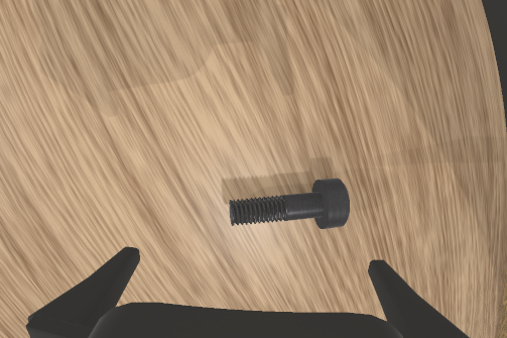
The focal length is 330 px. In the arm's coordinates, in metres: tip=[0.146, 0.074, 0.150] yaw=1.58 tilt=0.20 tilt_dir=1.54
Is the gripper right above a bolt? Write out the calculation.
Bolt: pixel (297, 206)
Where the gripper would land: (229, 183)
Error right in the image: about 0.038 m
Error up in the image: about -0.006 m
Image right, in the arm's axes = (cos(yaw), sin(yaw)) = (cos(1.58), sin(1.58)) = (-0.009, 1.000)
Image up, in the arm's axes = (-sin(yaw), cos(yaw)) = (-1.000, -0.009)
Move = error right * image right + error up * image up = 0.038 * (-0.009, 1.000) + (-0.006) * (-1.000, -0.009) = (0.006, 0.038) m
New position = tip + move = (0.146, 0.074) + (0.006, 0.038) = (0.152, 0.112) m
Distance to move = sqrt(0.006^2 + 0.038^2) = 0.038 m
Lined up (within 0.02 m)? 0.038 >= 0.02, so no
